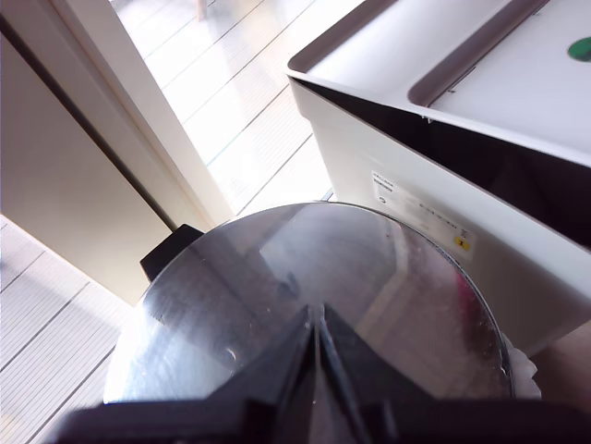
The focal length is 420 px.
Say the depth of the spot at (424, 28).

42.8 centimeters

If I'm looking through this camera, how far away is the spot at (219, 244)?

36.0 centimeters

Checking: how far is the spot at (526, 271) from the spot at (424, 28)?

26.0 centimeters

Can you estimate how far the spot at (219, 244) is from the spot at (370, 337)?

15.1 centimeters

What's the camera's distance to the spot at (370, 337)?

29.3 centimeters

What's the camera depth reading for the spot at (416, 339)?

28.7 centimeters

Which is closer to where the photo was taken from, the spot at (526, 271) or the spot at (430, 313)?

the spot at (430, 313)

